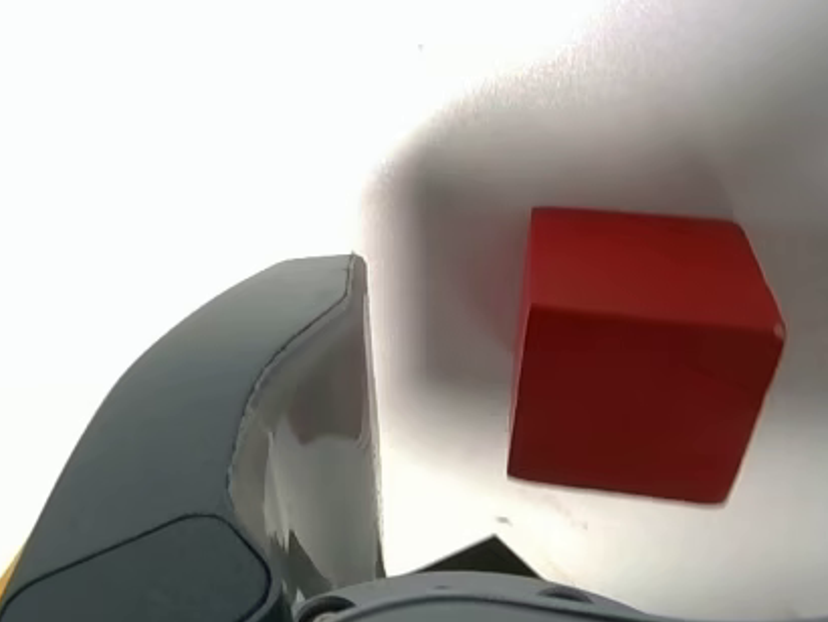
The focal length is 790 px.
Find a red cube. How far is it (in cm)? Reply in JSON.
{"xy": [651, 326], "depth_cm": 12.6}
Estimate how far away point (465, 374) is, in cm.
19.0
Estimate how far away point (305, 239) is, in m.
0.177
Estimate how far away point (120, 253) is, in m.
0.190
